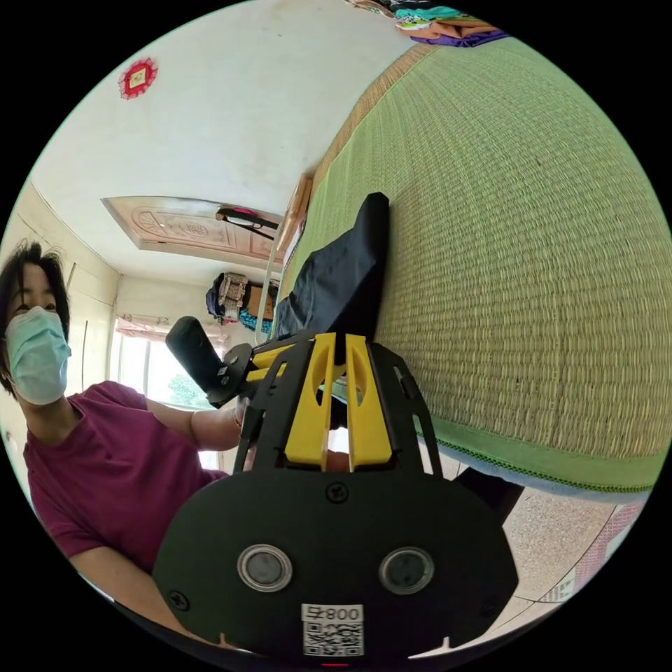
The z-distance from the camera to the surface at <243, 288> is 2.5 m.
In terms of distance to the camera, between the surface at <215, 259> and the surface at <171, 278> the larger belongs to the surface at <171, 278>.
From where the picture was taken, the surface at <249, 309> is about 2.7 m away.
